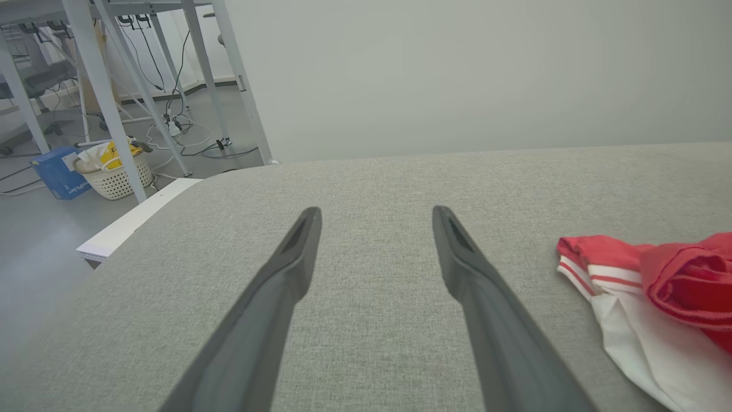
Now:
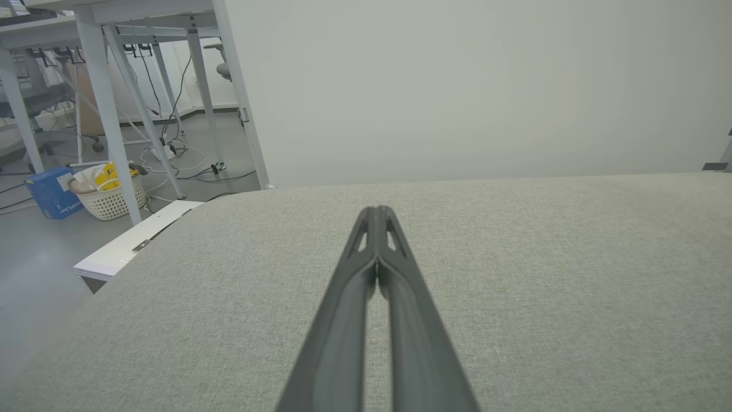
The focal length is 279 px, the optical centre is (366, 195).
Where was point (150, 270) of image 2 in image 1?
[133, 260]
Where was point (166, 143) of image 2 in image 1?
[170, 119]
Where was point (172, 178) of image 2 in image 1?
[177, 155]
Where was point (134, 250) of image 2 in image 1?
[135, 232]
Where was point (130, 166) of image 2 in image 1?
[133, 143]
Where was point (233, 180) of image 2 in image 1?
[239, 155]
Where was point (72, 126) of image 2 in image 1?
[79, 105]
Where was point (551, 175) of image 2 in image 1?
[584, 144]
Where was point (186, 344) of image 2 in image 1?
[164, 353]
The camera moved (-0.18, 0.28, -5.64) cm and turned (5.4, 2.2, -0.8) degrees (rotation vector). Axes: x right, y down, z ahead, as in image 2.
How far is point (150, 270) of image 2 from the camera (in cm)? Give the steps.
In image 1: (133, 260)
Lens distortion: too large to triangulate
Estimated depth ≈ 33.9 cm
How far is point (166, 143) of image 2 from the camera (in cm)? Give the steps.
In image 1: (170, 119)
Lens distortion: small
With the camera's turn undone = (170, 119) rotated by (-5.4, -2.2, 0.8) degrees = (159, 142)
Parallax in x = 159 − 166 = -7 px, too small to triangulate
Estimated depth ≈ 199.5 cm
